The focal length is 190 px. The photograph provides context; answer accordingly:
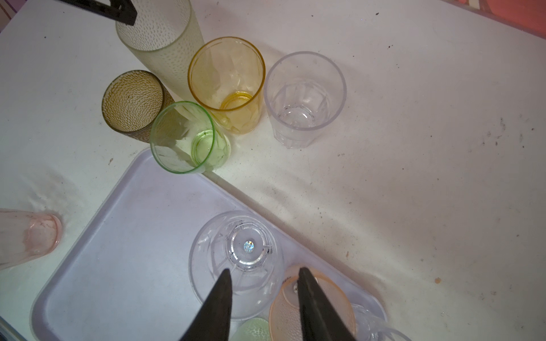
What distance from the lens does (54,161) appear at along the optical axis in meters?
0.287

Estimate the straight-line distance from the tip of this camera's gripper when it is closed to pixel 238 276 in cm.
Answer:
17.3

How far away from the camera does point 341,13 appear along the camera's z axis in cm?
32.4

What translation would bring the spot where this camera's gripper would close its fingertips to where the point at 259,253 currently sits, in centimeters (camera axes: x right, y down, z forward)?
(-0.7, 5.1, 15.6)

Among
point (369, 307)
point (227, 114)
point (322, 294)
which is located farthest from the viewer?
point (369, 307)

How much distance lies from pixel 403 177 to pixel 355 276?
0.473 feet

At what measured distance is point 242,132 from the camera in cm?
27.9

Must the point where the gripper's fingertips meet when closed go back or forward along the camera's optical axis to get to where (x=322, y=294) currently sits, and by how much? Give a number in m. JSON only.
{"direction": "back", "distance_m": 0.020}

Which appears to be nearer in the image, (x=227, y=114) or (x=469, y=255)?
(x=227, y=114)

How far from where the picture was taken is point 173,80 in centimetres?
23.8

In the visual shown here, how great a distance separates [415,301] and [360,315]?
2.91 inches

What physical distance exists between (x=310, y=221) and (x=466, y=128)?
0.264 metres

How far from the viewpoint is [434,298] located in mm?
237

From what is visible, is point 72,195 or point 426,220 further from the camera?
point 72,195

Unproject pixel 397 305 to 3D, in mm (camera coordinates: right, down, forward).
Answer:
(166, 157, 237)

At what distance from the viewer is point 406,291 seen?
23.9 centimetres

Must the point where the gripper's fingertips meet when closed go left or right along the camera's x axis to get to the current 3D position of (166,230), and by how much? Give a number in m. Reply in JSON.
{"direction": "left", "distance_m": 0.135}

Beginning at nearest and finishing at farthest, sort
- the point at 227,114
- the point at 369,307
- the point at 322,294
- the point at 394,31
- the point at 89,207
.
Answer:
the point at 322,294 < the point at 227,114 < the point at 369,307 < the point at 89,207 < the point at 394,31

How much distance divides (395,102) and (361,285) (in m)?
0.250

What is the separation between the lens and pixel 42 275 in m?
0.256

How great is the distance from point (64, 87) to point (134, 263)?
0.962 ft

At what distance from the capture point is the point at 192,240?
0.260 meters

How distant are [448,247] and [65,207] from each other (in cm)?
52.8

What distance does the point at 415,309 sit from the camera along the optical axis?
23.5 cm

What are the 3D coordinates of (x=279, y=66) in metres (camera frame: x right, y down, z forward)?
(0.018, -0.108, 0.214)

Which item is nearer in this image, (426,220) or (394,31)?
(426,220)

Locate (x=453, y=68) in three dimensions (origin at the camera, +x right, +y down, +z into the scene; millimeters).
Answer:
(297, -149, 298)
